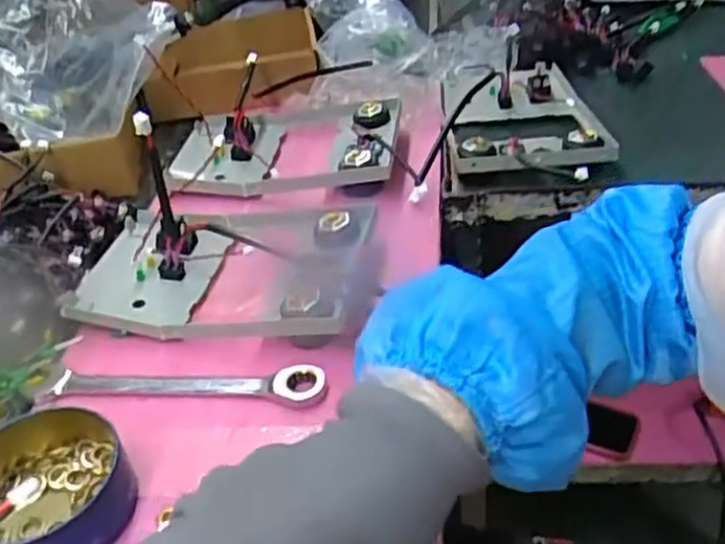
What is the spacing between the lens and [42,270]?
607 mm

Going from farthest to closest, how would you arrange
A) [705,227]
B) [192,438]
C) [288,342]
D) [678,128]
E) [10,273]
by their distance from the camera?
[678,128], [10,273], [288,342], [192,438], [705,227]

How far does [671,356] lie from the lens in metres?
0.380

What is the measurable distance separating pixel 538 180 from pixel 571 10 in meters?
0.433

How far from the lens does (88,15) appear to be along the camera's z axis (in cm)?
83.9

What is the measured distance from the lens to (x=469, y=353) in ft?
0.988

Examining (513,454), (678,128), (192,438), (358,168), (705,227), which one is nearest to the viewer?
(513,454)

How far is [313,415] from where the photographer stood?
490 millimetres

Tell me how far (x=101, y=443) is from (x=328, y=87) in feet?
1.642

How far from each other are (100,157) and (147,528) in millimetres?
407

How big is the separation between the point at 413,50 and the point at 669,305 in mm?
597

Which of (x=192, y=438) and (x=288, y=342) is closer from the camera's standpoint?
(x=192, y=438)

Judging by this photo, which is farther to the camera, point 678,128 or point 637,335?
point 678,128

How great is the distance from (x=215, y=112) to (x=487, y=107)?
0.319 meters

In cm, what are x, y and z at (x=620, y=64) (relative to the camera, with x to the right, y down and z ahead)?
(31.2, -25.1, 89.0)

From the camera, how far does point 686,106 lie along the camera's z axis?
81.5 centimetres

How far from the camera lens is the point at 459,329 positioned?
300mm

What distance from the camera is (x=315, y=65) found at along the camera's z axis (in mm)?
886

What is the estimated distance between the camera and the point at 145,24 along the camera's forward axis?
75.6 cm

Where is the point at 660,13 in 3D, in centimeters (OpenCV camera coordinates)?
(40.7, -35.3, 100.6)

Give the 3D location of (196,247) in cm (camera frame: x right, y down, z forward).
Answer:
(-14.9, -2.2, 66.0)

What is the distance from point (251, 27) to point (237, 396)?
66.1cm

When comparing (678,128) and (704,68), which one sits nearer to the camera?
(678,128)
